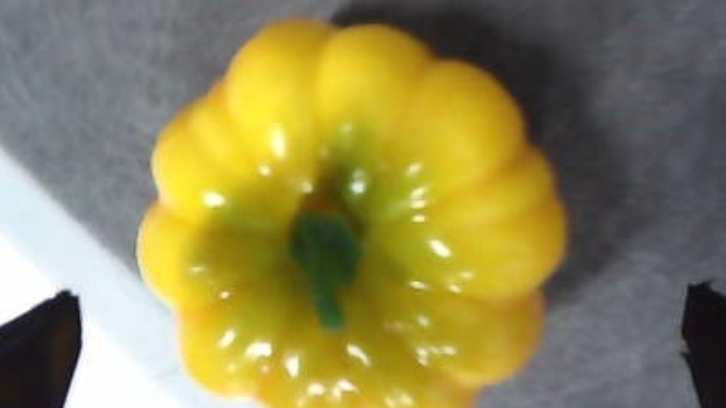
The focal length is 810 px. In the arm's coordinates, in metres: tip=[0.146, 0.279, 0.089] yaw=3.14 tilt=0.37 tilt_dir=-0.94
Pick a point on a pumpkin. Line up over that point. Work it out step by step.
Pumpkin: at (351, 226)
Spot straight below the gripper: (411, 280)
Error right in the picture ≈ -0.011 m
Error up in the picture ≈ 0.009 m
Picture right, in the arm's axes = (cos(yaw), sin(yaw)) = (cos(3.14), sin(3.14)) = (-1.000, 0.002)
Picture up, in the arm's axes = (-sin(yaw), cos(yaw)) = (-0.002, -1.000)
Move = error right * picture right + error up * picture up = -0.011 * (-1.000, 0.002) + 0.009 * (-0.002, -1.000) = (0.011, -0.009) m
New position = tip + move = (0.146, 0.279) + (0.011, -0.009) = (0.157, 0.270) m
Distance to move = sqrt(0.011^2 + (-0.009)^2) = 0.014 m
Lined up before the move (within 0.02 m)? 0.014 < 0.02, so yes
